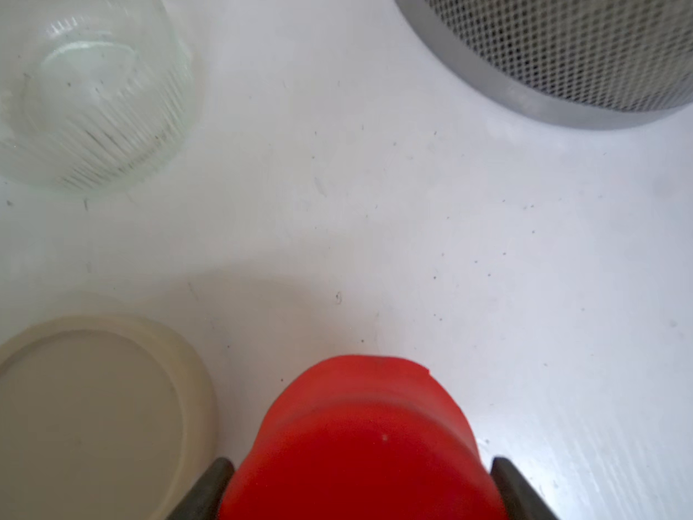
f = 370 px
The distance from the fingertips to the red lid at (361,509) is 0.029 meters.
